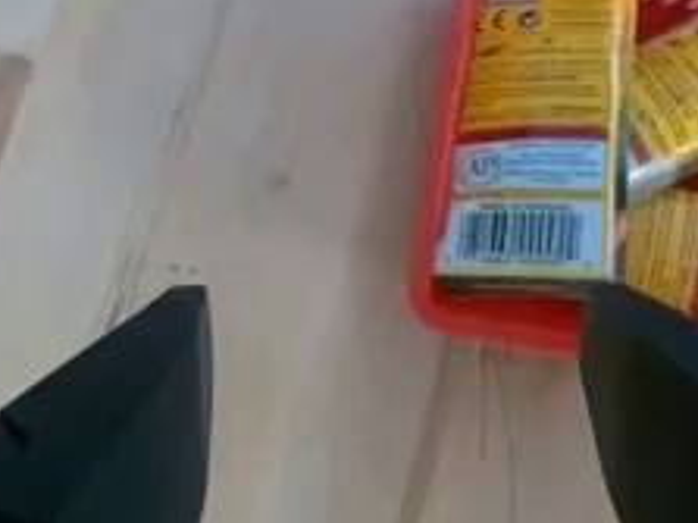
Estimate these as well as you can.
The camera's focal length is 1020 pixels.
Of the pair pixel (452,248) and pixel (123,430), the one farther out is pixel (452,248).
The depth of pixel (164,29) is 26.7 cm.
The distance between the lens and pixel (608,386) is 10.1 cm.
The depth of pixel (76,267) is 26.1 cm.
